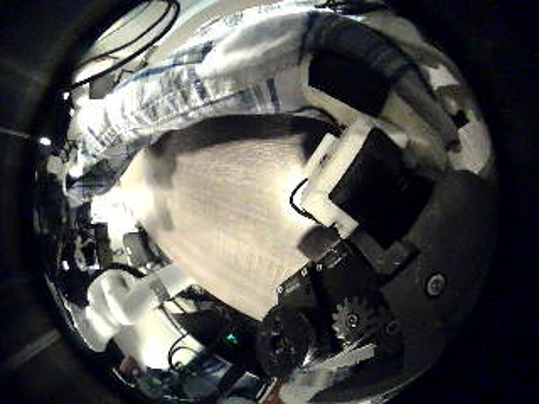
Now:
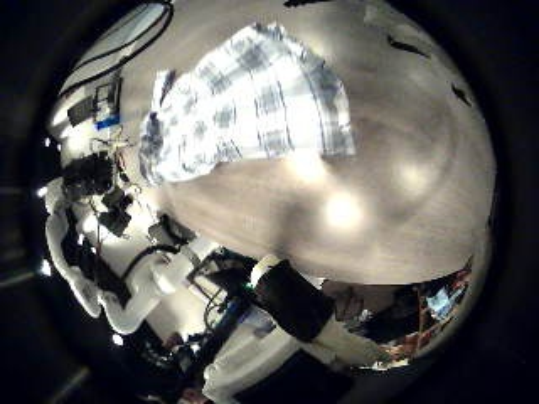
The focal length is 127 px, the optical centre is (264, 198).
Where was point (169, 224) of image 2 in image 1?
[147, 239]
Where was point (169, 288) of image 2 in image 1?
[124, 319]
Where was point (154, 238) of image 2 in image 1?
[127, 248]
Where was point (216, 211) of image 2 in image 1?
[207, 236]
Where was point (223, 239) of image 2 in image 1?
[208, 282]
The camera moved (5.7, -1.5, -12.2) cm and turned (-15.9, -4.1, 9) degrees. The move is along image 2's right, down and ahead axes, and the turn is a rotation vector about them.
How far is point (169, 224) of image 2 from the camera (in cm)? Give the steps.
Match in image 1: (147, 239)
Lens distortion: too large to triangulate
Depth by eye ≈ 146.3 cm
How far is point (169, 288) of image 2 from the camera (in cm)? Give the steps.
Match in image 1: (124, 319)
Lens distortion: too large to triangulate
Depth by eye ≈ 33.2 cm
